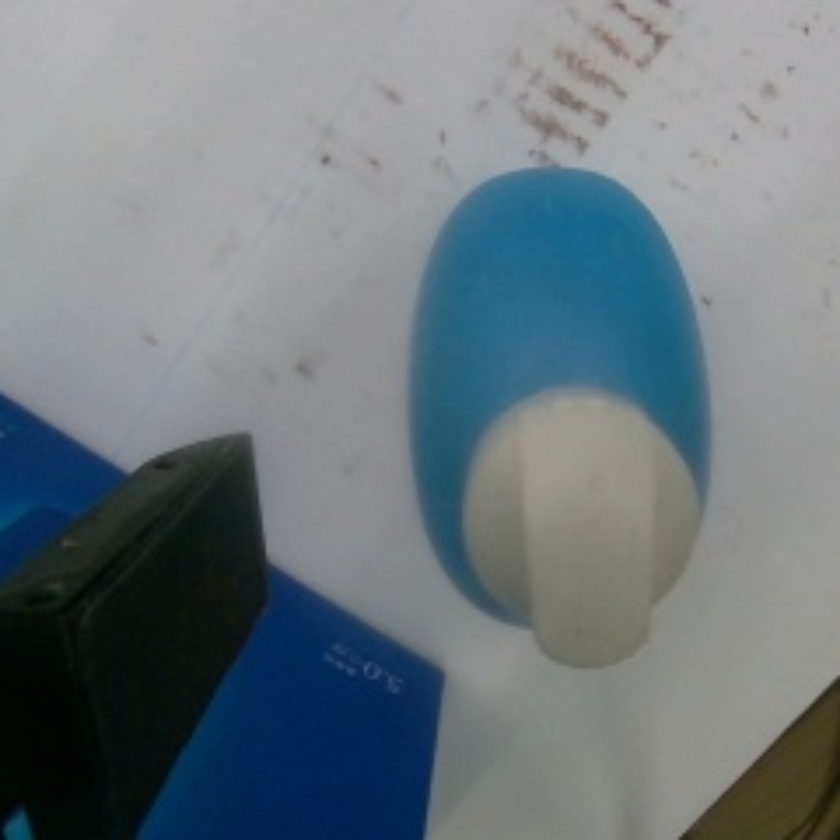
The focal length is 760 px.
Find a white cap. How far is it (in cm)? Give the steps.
Position in the image: (582, 526)
Endpoints: (498, 425), (657, 602)
Size in pixels = sqrt((657 - 498)^2 + (602 - 425)^2) = 238 px
Real size ≈ 3.2 cm
Depth = focal length * real size / size in pixels = 760 * 3.2 / 238 = 10.2 cm
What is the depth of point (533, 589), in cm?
9.8
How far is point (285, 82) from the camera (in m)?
0.264
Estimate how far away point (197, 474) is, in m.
0.087
